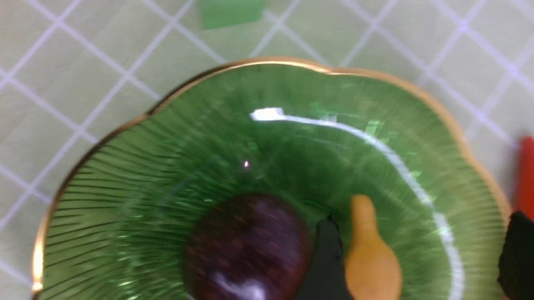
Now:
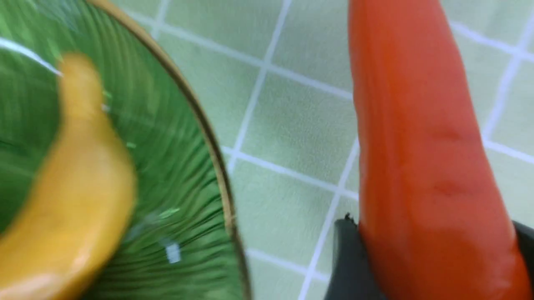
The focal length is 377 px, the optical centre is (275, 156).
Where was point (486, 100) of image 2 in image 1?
out of view
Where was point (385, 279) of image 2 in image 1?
out of view
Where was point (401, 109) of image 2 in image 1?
out of view
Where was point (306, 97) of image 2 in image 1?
hidden
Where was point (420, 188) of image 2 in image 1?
out of view
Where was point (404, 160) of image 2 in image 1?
out of view
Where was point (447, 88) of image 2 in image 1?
out of view
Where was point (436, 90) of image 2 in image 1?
out of view
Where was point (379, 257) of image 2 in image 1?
out of view
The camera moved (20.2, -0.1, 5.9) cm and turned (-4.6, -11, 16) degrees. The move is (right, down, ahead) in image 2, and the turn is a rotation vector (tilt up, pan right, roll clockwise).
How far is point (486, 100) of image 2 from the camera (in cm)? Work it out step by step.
In image 1: out of view, so can't triangulate
Depth by eye ≈ 16.2 cm
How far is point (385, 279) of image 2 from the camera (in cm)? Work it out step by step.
In image 1: out of view, so can't triangulate
Depth by eye ≈ 8.6 cm
